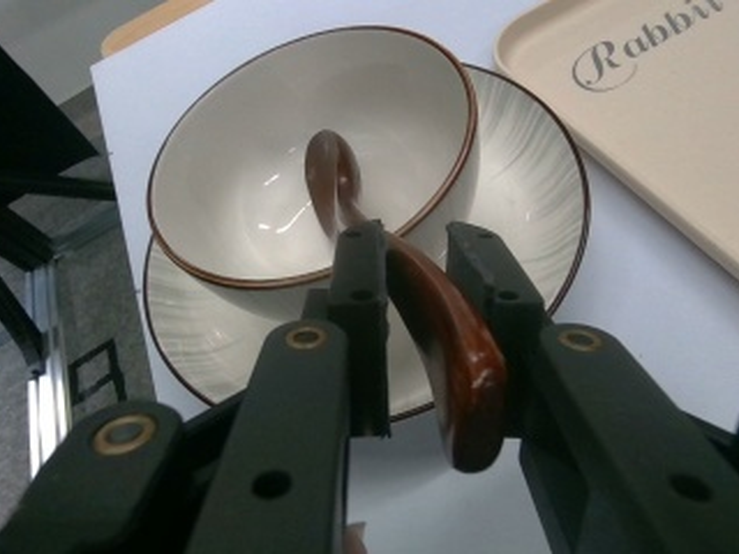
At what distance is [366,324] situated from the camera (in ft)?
0.267

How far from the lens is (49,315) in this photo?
1223mm

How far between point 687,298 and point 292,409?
171mm

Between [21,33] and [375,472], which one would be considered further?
[21,33]

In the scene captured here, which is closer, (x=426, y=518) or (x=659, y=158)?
(x=426, y=518)

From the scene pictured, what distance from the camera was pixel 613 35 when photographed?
0.254 m

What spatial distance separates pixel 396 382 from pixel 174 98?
0.269m

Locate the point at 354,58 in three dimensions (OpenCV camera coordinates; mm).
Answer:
(-6, -85, 196)

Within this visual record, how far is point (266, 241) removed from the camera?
0.209 meters

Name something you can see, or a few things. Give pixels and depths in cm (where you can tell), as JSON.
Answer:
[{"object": "plate", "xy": [536, 197], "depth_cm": 19.9}, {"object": "bowl", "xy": [239, 174], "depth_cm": 20.9}, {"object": "brown spoon", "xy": [446, 347]}]

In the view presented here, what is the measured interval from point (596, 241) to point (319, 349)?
0.163 meters

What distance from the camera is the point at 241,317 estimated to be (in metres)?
0.207

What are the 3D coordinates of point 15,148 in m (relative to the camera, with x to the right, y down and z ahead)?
(-0.837, -0.303, 1.194)

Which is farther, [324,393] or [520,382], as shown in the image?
[520,382]

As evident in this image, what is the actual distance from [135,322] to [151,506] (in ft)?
4.047

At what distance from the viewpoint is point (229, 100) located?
20.2cm

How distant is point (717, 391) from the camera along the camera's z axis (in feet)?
0.526

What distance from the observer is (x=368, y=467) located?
0.587ft
